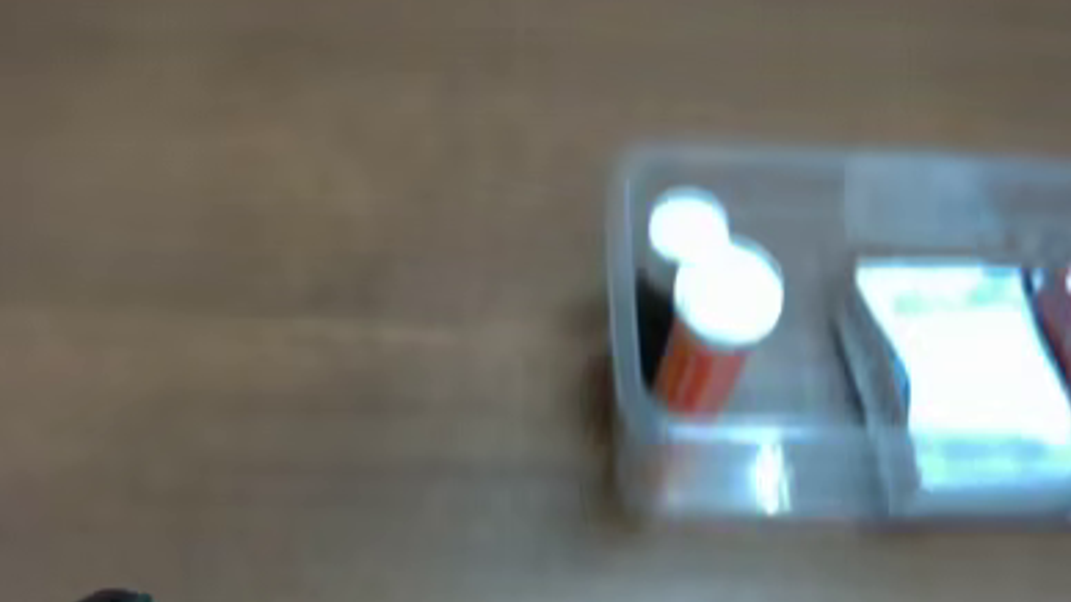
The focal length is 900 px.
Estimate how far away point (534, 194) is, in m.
0.475
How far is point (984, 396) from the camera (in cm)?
38.1
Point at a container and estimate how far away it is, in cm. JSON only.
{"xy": [790, 457], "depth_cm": 32.2}
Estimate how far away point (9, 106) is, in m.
0.475
